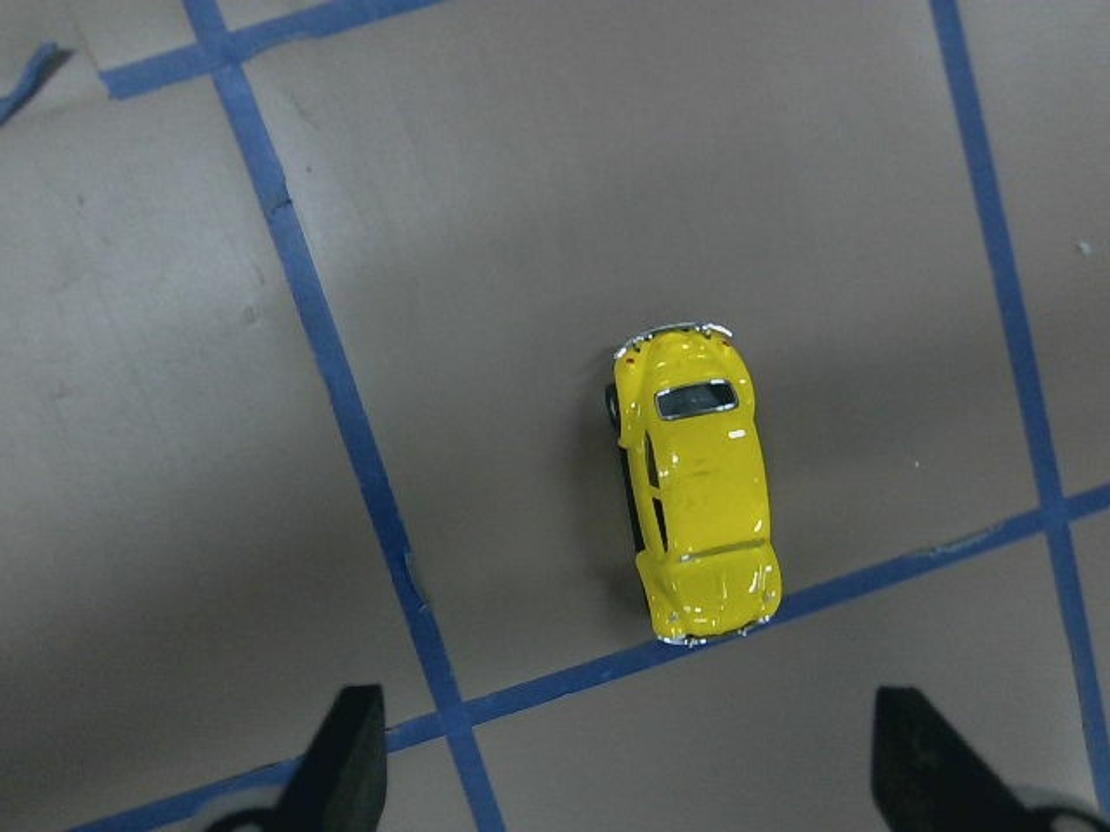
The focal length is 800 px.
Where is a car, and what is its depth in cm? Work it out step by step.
Position in the image: (680, 397)
Endpoints: (666, 327), (724, 635)
Size in pixels = √((724 - 666)² + (635 - 327)²) = 313 px
Real size ≈ 10.9 cm
Distance from the camera = focal length · real size / size in pixels = 800 · 10.9 / 313 = 27.9 cm
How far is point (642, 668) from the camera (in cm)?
30.2
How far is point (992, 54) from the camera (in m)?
0.282
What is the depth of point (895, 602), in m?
0.308
